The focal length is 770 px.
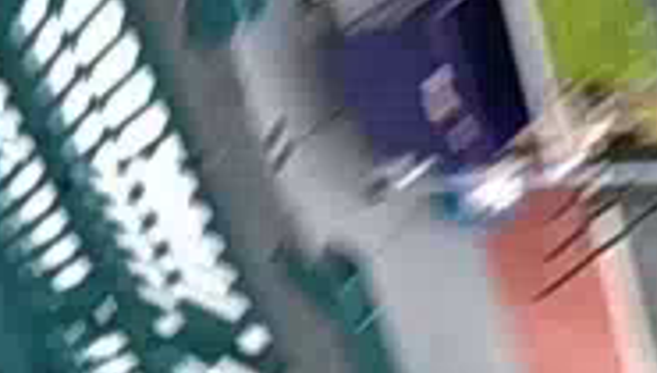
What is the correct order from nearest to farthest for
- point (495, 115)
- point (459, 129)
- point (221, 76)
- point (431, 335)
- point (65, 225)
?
point (221, 76) < point (65, 225) < point (459, 129) < point (495, 115) < point (431, 335)

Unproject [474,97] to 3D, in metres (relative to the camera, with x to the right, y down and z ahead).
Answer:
(0.335, -0.214, 1.871)

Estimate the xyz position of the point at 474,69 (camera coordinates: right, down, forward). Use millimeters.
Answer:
(340, -284, 1886)

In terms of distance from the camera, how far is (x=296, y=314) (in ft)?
0.92

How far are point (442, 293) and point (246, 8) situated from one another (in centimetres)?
246.4

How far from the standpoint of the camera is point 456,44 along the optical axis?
6.097ft

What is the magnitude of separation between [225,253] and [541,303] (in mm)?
2927

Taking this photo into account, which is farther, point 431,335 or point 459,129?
point 431,335

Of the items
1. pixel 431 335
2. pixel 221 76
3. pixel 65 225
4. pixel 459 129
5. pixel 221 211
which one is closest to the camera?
pixel 221 76

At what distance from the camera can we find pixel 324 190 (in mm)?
2107

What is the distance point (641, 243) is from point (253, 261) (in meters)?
3.25

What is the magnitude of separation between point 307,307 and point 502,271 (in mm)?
2852

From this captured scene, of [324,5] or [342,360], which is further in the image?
[324,5]

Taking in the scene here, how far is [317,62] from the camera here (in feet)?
6.83

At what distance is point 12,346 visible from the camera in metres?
0.42

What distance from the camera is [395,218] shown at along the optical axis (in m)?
2.40

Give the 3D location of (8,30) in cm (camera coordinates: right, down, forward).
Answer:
(-13.2, -6.4, 29.8)

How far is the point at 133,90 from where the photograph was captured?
270mm

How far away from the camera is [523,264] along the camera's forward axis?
301.8 cm

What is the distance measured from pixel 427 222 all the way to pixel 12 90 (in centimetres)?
227.3

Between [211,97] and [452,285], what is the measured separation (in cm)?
250.1

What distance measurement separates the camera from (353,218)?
2.22 meters

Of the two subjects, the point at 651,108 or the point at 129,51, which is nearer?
the point at 129,51
